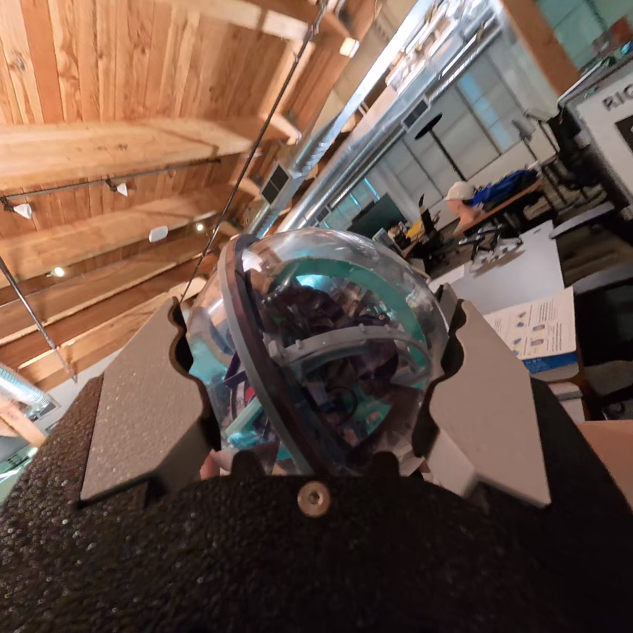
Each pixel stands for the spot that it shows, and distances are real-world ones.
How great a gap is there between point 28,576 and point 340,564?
5.1 cm

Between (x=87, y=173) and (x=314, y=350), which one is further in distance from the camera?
(x=87, y=173)

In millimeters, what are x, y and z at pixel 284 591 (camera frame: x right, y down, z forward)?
(-5, 41, 40)

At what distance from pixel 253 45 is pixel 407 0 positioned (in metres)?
1.51

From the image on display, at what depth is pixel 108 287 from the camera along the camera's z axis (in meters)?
4.07

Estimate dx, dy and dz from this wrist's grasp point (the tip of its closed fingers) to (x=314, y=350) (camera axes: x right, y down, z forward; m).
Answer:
(-0.001, 0.028, -0.048)

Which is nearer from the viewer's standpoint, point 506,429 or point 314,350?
point 506,429

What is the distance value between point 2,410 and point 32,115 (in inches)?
180.57

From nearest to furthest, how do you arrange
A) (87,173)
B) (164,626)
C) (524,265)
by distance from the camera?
(164,626) → (524,265) → (87,173)

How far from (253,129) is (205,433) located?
4.25 metres

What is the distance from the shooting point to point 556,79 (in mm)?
2531

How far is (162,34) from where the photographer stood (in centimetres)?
205.4

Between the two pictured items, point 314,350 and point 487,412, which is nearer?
point 487,412

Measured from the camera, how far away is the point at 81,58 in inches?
72.77

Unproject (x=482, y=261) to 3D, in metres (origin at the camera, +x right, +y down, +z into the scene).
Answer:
(0.935, -0.307, 1.495)

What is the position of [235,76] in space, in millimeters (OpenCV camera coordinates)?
(-867, -2558, 2832)

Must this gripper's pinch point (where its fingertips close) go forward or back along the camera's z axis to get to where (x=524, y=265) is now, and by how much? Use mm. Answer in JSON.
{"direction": "forward", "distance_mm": 1000}

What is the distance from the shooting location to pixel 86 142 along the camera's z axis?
7.068 ft

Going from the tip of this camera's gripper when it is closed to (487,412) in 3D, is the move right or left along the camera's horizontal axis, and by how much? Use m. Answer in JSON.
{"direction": "right", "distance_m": 0.045}

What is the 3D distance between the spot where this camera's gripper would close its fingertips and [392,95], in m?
6.13

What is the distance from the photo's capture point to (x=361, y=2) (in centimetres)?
296.6

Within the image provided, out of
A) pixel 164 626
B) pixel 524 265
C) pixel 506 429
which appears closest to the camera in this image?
pixel 164 626

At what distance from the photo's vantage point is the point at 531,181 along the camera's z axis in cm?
222.6

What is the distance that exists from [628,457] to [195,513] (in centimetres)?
53.0

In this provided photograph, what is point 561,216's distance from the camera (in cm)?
313.6

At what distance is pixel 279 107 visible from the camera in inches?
148.60

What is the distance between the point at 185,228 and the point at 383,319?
5532 millimetres
